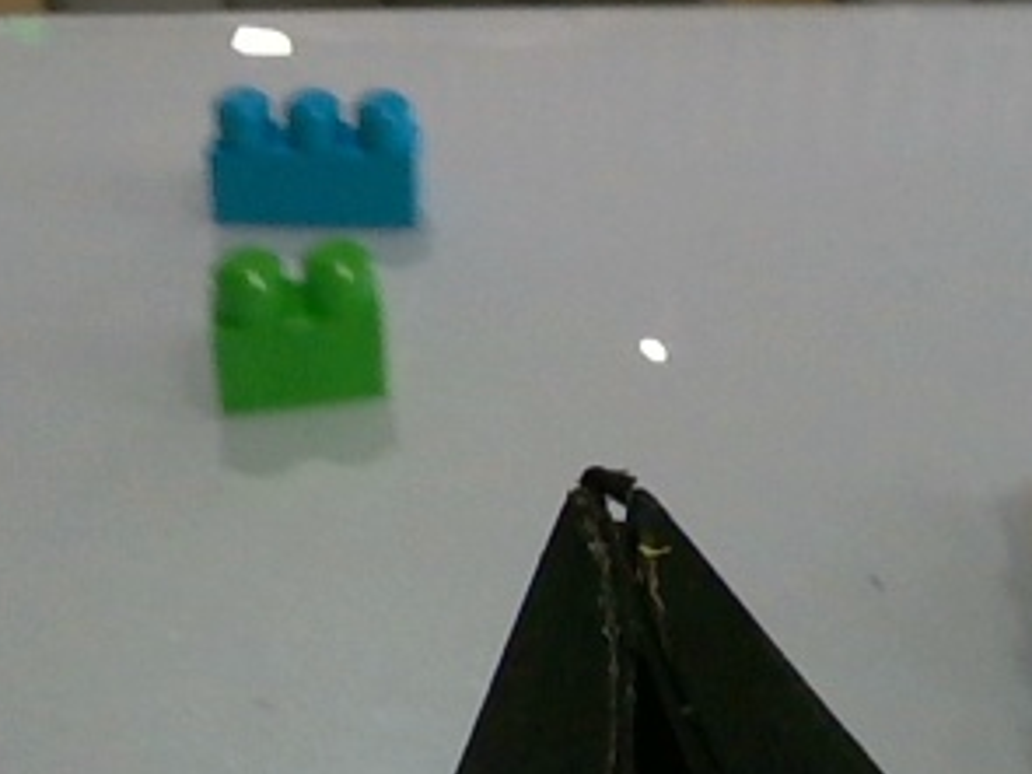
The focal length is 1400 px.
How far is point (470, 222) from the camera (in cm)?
64.4
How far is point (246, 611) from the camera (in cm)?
43.9
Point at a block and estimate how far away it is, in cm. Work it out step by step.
Position in the image: (313, 169)
Opposite edges: (211, 157), (418, 157)
Apparent span = 418 - 211 = 207 px
Physical span: about 9.1 cm
Distance from the camera = focal length * physical span / apparent span = 1400 * 9.1 / 207 = 61.5 cm
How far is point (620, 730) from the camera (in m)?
0.07
